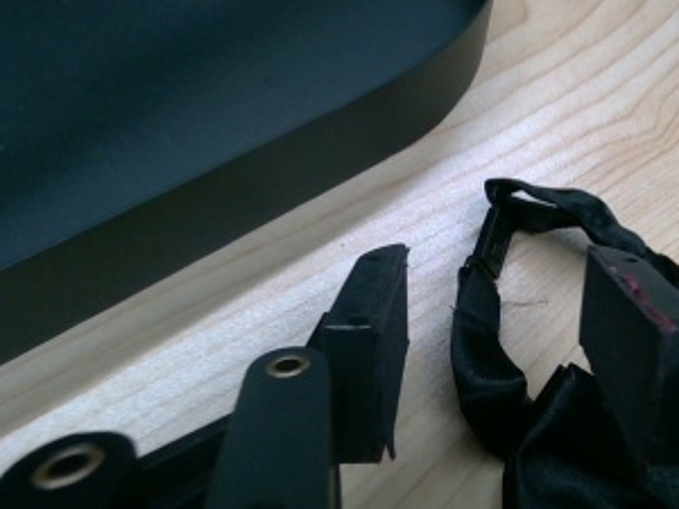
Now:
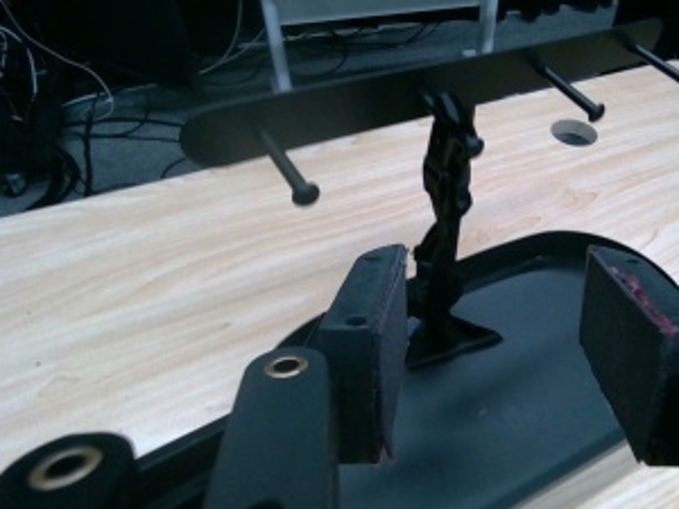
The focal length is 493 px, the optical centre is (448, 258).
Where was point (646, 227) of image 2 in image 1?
out of view
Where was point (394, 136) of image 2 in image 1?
out of view
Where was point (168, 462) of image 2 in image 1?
on the gripper
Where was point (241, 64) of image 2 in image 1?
out of view
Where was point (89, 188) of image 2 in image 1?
out of view
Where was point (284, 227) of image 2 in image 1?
out of view
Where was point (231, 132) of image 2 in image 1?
out of view
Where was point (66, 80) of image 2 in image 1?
out of view
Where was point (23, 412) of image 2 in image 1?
out of view
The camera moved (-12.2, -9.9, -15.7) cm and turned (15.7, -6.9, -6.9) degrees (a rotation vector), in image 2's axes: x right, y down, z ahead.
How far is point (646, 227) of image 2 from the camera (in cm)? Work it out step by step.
Same point in image 1: out of view, so can't triangulate
Estimated depth ≈ 42.9 cm
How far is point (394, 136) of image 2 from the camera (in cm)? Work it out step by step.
Same point in image 1: out of view, so can't triangulate
Estimated depth ≈ 49.3 cm
